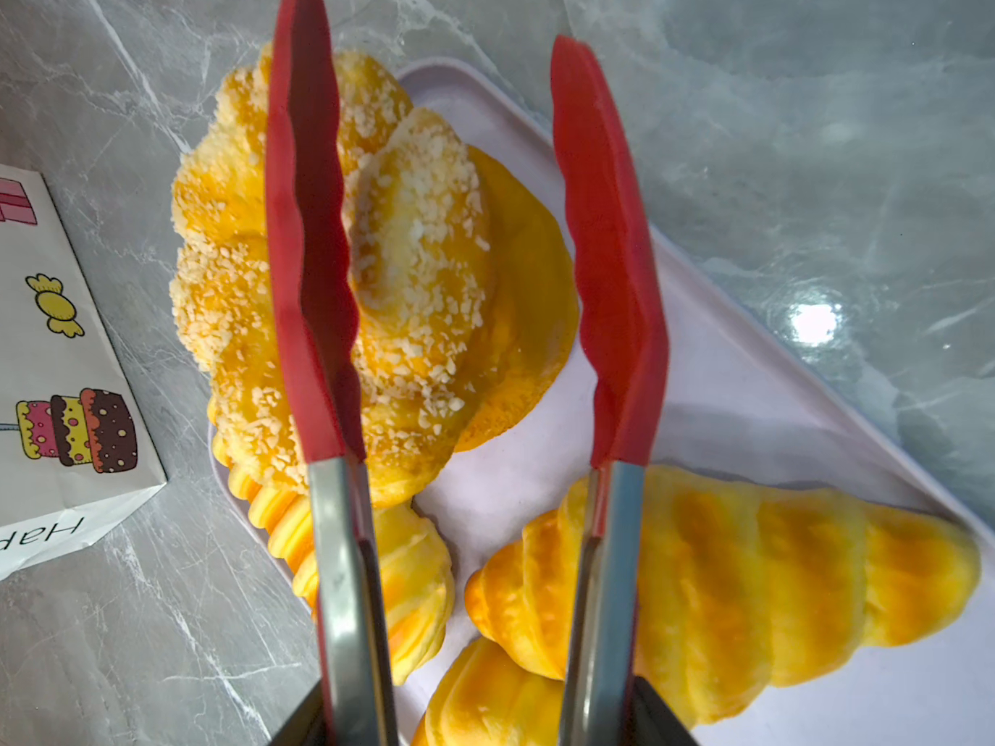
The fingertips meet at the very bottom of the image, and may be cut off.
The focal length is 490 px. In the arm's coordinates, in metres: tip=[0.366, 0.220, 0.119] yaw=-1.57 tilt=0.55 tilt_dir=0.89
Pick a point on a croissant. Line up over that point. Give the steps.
Croissant: pixel (781, 577)
Spot straight below the gripper: (486, 702)
Offset right in the image ≈ 0.055 m
Offset up in the image ≈ 0.009 m
Image right, in the arm's axes = (cos(yaw), sin(yaw)) = (cos(-1.57), sin(-1.57)) = (0.001, -1.000)
Image up, in the arm's axes = (-sin(yaw), cos(yaw)) = (1.000, 0.001)
Move = offset right × image right + offset up × image up = 0.055 × (0.001, -1.000) + 0.009 × (1.000, 0.001) = (0.009, -0.055) m
Target = tip + move = (0.366, 0.220) + (0.009, -0.055) = (0.375, 0.165) m
Length of the move = √(0.009² + (-0.055)²) = 0.056 m
Lined up before the move (within 0.02 m)? 0.056 ≥ 0.02, so no
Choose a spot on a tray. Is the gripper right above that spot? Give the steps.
Tray: pixel (973, 744)
Spot straight below the gripper: (486, 702)
Offset right in the image ≈ 0.113 m
Offset up in the image ≈ -0.044 m
Image right, in the arm's axes = (cos(yaw), sin(yaw)) = (cos(-1.57), sin(-1.57)) = (0.001, -1.000)
Image up, in the arm's axes = (-sin(yaw), cos(yaw)) = (1.000, 0.001)
Move = offset right × image right + offset up × image up = 0.113 × (0.001, -1.000) + (-0.044) × (1.000, 0.001) = (-0.044, -0.113) m
Target = tip + move = (0.366, 0.220) + (-0.044, -0.113) = (0.322, 0.107) m
Length of the move = √((-0.044)² + (-0.113)²) = 0.121 m
Lined up (within 0.02 m)? 0.121 ≥ 0.02, so no
